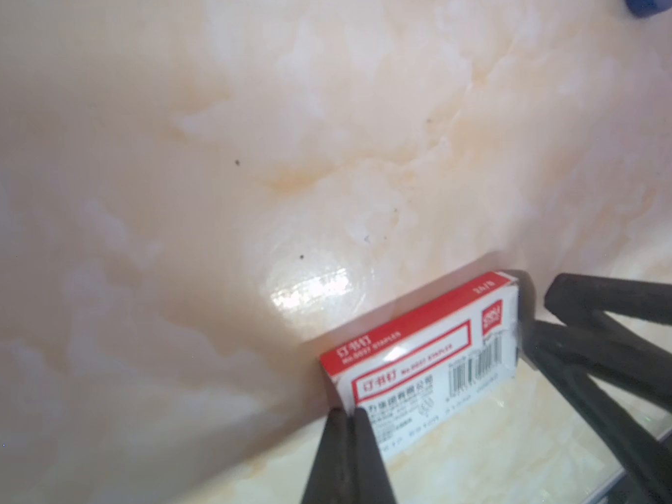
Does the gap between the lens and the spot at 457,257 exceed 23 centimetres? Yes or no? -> No
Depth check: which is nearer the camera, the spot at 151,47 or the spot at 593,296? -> The spot at 151,47
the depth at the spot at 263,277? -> 8.3 centimetres
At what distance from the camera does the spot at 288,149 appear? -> 7.7 centimetres
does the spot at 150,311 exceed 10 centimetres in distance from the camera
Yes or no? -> No
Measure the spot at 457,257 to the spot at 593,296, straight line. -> 4.9 centimetres
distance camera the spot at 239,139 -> 7.2 centimetres
